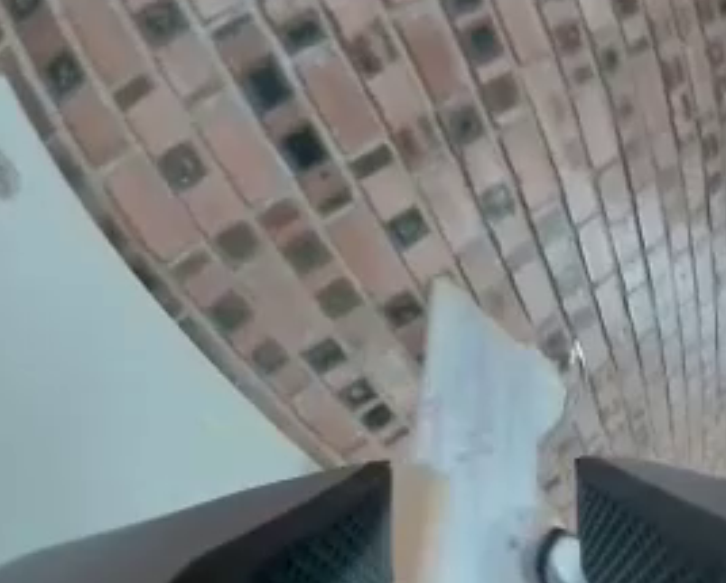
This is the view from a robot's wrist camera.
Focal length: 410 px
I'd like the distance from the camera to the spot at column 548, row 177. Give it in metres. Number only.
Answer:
0.490
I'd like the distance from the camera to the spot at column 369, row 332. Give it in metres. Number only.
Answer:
0.545
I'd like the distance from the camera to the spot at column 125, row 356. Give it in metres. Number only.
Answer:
0.367
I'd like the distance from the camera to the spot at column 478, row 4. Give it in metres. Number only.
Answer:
0.386
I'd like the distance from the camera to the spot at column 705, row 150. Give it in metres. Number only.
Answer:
0.508
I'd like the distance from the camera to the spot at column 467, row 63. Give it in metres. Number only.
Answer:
0.416
